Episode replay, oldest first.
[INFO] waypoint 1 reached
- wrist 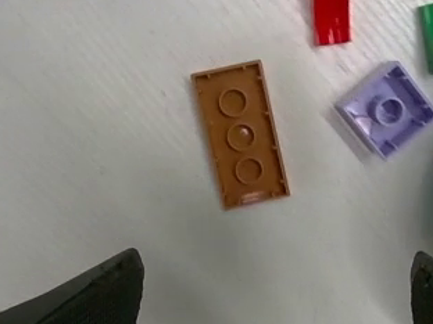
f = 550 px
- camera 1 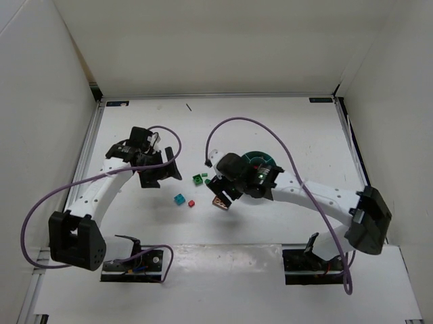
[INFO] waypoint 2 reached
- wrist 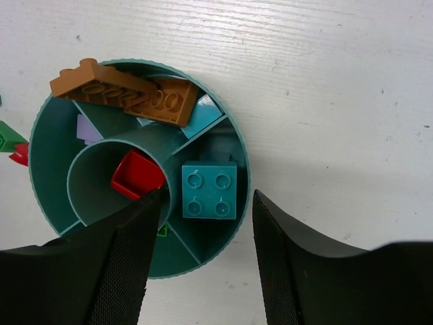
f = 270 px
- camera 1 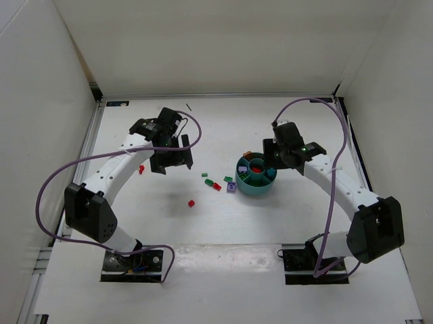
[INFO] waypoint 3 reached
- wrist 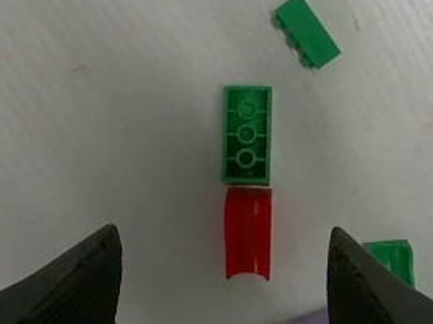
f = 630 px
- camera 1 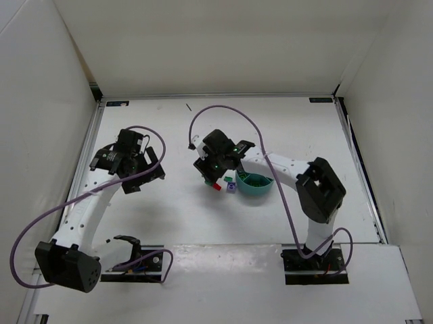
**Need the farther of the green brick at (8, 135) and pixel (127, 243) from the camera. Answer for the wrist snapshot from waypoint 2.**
The green brick at (8, 135)

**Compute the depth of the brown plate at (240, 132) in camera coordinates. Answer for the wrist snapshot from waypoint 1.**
Approximately 25.5 cm

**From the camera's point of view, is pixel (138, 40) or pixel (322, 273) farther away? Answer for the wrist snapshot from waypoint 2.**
Pixel (138, 40)

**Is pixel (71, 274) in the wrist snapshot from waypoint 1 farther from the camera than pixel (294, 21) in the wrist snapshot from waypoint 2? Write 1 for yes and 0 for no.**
1

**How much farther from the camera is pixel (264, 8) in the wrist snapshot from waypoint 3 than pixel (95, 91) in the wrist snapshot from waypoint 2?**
4.7 cm

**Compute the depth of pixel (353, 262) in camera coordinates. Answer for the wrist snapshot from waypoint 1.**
Approximately 26.9 cm

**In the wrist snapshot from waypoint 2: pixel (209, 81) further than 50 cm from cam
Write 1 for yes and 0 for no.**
0

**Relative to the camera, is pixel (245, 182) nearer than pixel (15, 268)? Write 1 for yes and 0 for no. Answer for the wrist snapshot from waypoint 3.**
1

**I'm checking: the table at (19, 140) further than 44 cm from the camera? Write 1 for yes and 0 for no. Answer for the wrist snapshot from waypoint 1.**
0

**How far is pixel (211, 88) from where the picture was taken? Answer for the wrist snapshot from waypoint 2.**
Approximately 24.5 cm

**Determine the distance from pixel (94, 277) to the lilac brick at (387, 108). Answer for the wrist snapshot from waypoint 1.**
Approximately 16.2 cm

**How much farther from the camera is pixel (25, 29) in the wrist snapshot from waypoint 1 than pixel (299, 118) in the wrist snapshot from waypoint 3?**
4.6 cm

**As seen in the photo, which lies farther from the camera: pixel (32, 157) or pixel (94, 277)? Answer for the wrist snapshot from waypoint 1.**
Pixel (32, 157)

